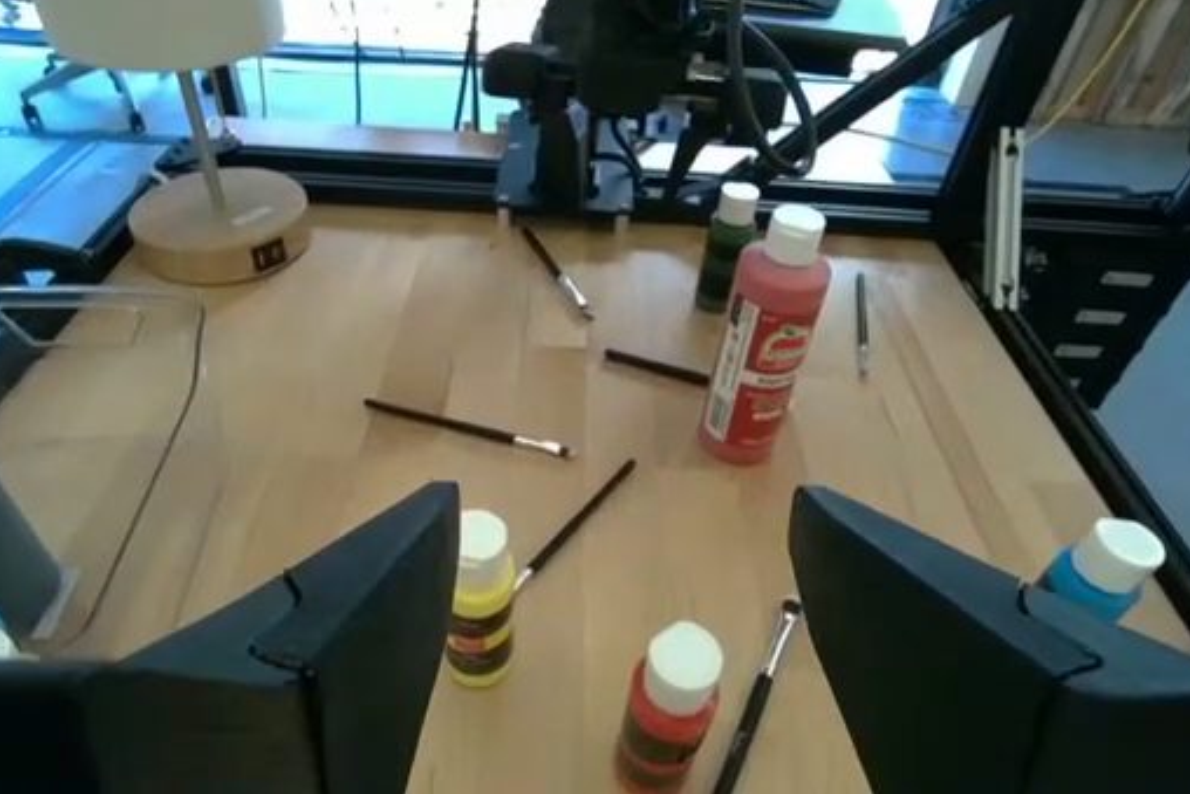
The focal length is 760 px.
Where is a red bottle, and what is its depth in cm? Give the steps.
Position in the image: (783, 275)
Opposite edges: (728, 321), (806, 347)
Span in pixels = sqrt((806 - 728)^2 + (347 - 321)^2) = 82 px
True span: about 4.5 cm
Distance from the camera = focal length * true span / span in pixels = 760 * 4.5 / 82 = 41.7 cm
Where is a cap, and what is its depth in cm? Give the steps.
Position in the image: (682, 661)
Opposite edges: (671, 713), (694, 623)
Span in pixels = sqrt((694 - 671)^2 + (713 - 623)^2) = 93 px
True span: about 3.3 cm
Distance from the camera = focal length * true span / span in pixels = 760 * 3.3 / 93 = 27.0 cm
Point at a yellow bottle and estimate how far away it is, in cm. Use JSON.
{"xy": [481, 635], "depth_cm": 33.2}
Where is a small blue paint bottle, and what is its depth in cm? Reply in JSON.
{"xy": [1099, 572], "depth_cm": 32.6}
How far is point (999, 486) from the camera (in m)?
0.479
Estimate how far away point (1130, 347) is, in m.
0.758
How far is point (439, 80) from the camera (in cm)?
289.0
